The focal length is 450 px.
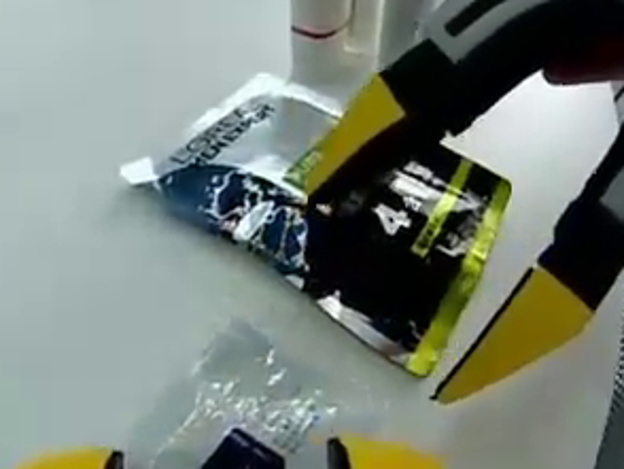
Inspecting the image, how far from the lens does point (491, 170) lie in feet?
0.75

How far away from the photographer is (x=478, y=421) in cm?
14.5

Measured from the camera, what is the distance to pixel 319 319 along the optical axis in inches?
6.46

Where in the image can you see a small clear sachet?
(243,433)

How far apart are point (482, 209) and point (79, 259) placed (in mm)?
186

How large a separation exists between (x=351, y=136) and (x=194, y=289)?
0.08 metres

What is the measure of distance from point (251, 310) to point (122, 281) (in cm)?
5.3

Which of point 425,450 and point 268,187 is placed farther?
point 268,187

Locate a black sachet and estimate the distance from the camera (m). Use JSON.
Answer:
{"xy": [427, 204], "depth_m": 0.202}

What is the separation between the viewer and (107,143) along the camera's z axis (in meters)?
0.22

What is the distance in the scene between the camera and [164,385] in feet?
0.46

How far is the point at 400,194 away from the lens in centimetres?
20.3

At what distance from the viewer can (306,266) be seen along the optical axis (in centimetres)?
17.5

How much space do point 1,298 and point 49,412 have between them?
0.194ft

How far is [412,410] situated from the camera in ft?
0.48

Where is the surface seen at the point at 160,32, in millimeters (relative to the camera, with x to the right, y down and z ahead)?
(-108, -155, 302)

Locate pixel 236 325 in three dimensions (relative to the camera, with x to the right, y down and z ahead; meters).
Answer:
(-0.027, 0.033, 0.159)

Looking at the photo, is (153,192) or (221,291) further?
(153,192)
